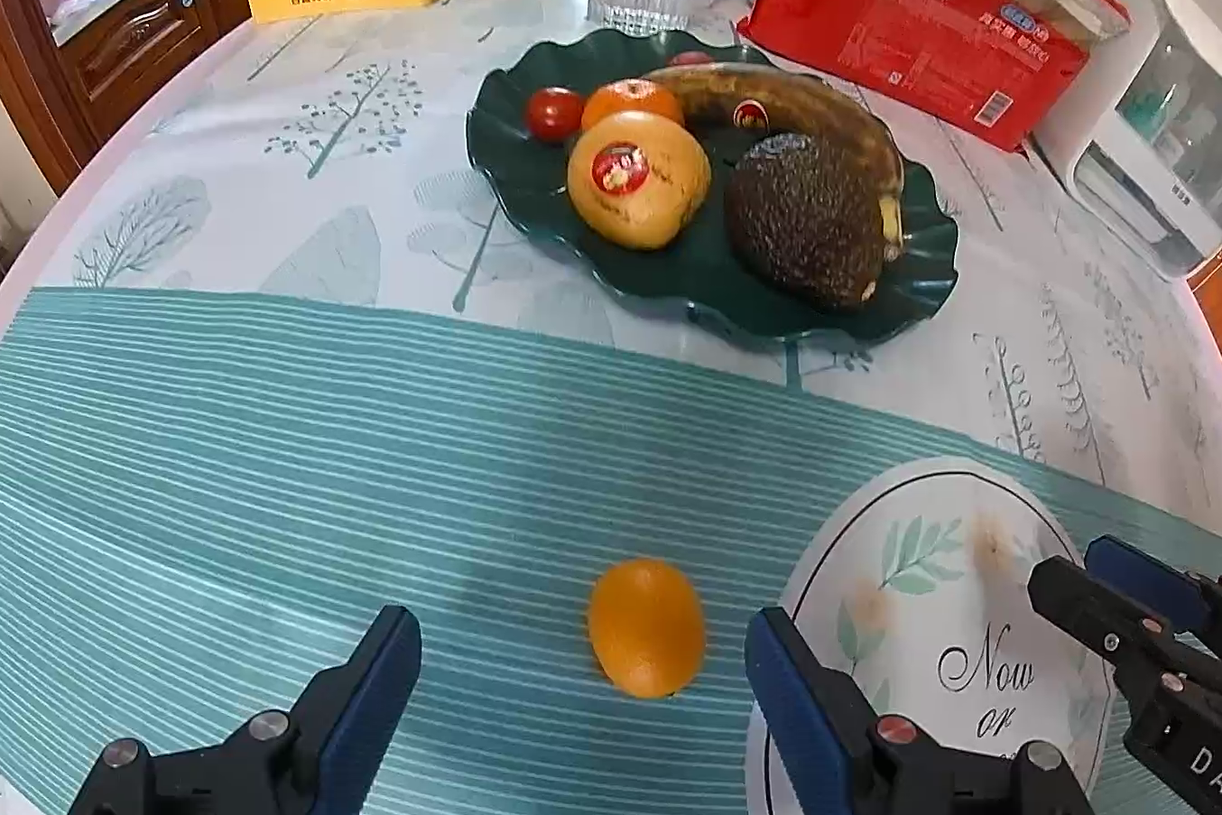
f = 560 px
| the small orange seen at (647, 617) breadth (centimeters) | 2.9 |
